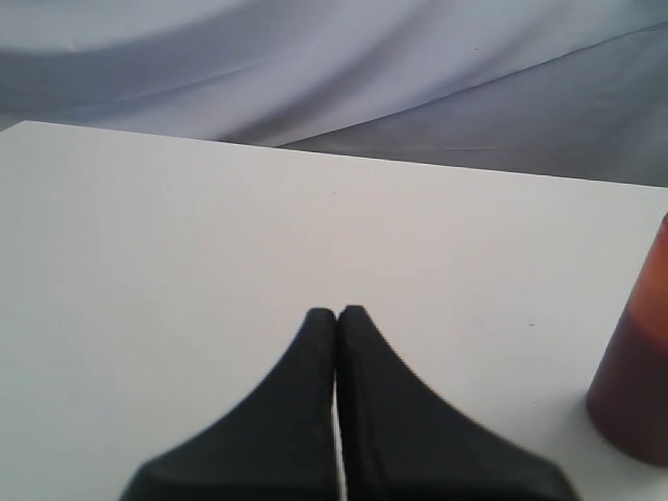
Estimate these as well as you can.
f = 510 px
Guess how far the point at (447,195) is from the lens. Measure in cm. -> 58.9
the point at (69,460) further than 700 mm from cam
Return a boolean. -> false
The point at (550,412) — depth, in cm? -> 33.4
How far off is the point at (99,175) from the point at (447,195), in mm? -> 399
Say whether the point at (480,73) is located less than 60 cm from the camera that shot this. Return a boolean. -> false
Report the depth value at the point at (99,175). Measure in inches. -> 23.3
